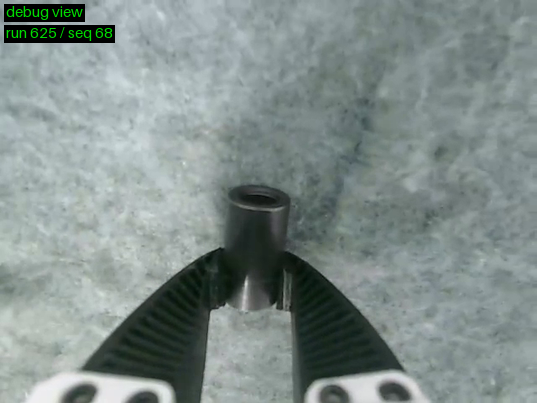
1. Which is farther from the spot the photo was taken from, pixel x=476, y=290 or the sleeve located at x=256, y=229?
pixel x=476, y=290
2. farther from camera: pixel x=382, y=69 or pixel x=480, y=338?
pixel x=480, y=338
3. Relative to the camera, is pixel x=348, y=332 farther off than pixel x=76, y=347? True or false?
false
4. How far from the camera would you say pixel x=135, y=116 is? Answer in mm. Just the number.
114
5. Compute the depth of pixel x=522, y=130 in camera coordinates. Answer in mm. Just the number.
108
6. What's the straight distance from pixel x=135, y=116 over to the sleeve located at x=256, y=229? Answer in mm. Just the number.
50
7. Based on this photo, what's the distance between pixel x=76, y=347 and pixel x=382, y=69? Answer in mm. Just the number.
146
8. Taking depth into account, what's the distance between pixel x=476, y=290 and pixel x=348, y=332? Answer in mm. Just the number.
62
